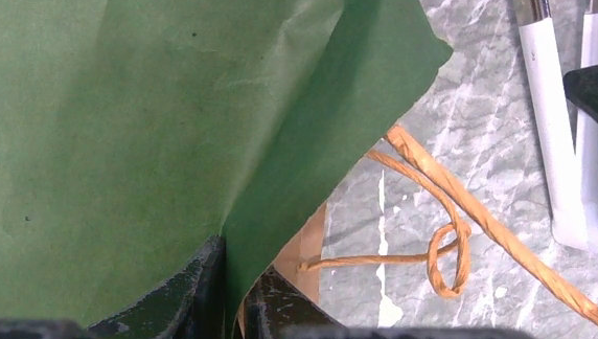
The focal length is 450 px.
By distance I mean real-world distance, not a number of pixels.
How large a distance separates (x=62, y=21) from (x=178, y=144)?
0.261ft

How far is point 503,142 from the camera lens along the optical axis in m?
0.29

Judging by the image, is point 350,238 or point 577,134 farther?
point 577,134

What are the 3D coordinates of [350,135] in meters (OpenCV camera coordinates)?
(0.017, -0.011, 0.153)

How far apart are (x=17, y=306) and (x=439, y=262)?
239mm

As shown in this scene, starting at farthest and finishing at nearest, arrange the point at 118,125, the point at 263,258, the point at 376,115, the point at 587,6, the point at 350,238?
1. the point at 587,6
2. the point at 350,238
3. the point at 118,125
4. the point at 376,115
5. the point at 263,258

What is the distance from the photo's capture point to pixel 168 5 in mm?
220

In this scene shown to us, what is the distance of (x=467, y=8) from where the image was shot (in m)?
0.28

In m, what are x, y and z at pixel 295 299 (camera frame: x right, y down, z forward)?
(-0.001, 0.027, 0.093)

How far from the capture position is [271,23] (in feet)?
0.75

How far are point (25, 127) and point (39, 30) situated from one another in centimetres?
4.6

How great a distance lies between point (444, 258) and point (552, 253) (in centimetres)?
8.2

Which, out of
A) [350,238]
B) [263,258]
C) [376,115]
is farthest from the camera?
[350,238]

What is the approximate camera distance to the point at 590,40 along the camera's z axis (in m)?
0.31

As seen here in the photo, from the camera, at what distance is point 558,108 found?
0.30 m

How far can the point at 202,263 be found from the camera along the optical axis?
4.52 inches

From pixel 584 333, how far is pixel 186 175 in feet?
0.97

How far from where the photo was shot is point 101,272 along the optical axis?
0.22 meters

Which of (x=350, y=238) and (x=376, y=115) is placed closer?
(x=376, y=115)

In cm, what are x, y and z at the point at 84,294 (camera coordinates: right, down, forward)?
(-11.1, 6.5, 22.0)

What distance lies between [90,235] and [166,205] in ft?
0.14

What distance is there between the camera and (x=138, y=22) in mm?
217
